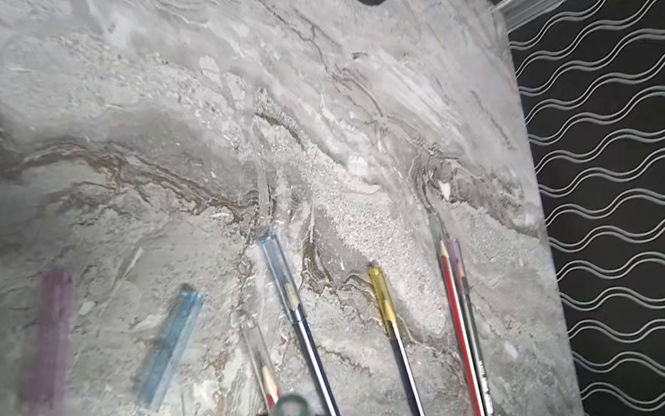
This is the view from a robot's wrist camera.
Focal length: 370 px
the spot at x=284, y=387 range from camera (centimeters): 18
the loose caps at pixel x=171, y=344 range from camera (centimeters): 15
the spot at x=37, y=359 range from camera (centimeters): 11
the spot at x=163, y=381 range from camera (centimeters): 14
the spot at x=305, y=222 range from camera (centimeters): 22
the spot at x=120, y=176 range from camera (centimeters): 15
